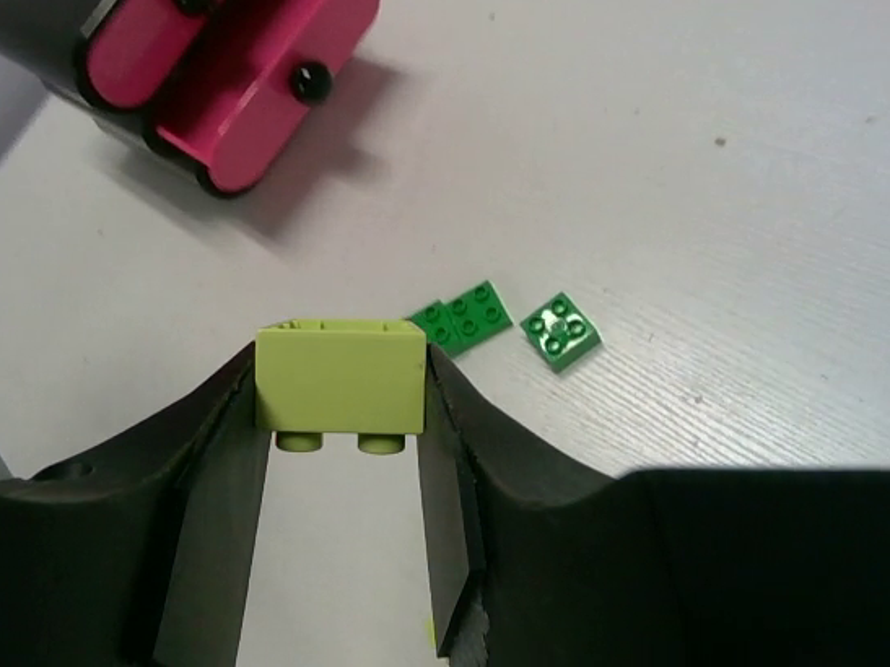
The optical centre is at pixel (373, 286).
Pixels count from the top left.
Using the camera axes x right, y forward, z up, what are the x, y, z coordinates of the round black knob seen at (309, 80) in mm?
-42, 421, 136
